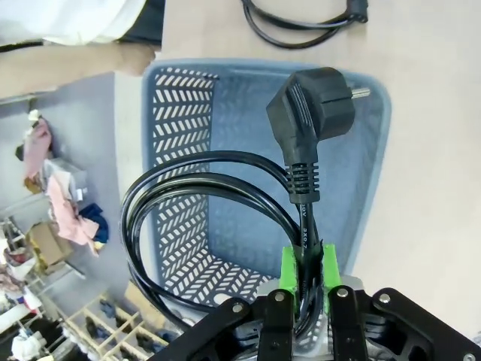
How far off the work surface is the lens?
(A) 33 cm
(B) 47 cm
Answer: (A) 33 cm
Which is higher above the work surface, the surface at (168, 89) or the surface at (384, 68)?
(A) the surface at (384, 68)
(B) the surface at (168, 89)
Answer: (B) the surface at (168, 89)
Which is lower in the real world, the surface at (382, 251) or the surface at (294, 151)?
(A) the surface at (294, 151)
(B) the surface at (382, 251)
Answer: (B) the surface at (382, 251)
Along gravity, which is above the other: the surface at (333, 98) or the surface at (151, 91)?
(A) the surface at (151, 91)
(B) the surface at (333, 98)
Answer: (B) the surface at (333, 98)
